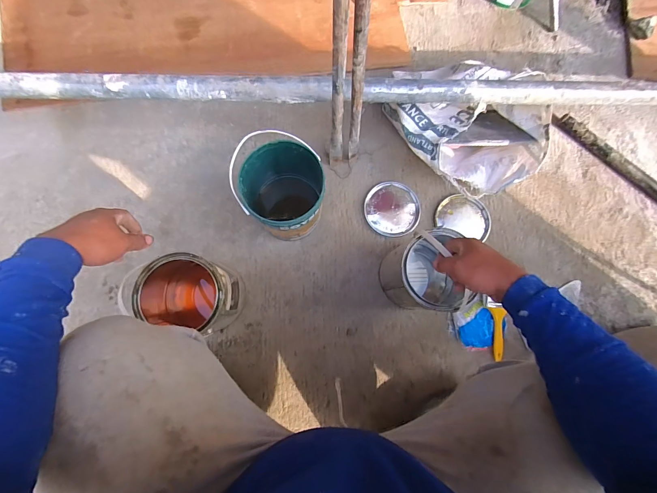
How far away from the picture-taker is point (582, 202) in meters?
0.842

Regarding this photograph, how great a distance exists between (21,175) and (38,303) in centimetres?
75.4

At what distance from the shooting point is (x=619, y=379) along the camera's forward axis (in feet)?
0.998

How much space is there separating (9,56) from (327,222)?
0.983 meters

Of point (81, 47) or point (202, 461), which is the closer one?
point (202, 461)

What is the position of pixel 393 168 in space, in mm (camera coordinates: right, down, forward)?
(177, -213, 835)

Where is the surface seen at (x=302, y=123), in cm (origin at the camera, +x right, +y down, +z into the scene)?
(-7.0, -33.3, 83.7)

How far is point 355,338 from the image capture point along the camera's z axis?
0.759 meters

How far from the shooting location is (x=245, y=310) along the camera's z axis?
2.483 feet

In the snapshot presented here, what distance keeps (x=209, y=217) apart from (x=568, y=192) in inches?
38.34

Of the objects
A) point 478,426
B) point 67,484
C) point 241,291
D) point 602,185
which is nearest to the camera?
point 67,484

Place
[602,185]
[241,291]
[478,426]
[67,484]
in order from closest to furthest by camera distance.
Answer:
[67,484] < [478,426] < [241,291] < [602,185]

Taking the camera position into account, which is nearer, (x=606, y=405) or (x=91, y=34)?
(x=606, y=405)

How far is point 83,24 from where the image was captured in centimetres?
84.5

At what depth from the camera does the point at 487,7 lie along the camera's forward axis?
91.3 cm

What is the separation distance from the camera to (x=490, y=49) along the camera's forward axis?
89.8 cm

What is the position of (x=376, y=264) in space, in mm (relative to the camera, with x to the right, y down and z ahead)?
(124, 46, 793)

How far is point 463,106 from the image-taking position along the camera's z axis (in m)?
0.729

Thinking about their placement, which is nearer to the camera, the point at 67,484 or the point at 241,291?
the point at 67,484

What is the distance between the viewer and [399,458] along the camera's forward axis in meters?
0.316

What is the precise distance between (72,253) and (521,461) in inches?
22.03

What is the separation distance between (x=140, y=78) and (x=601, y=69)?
119.1 cm

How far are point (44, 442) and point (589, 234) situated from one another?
1.134 meters
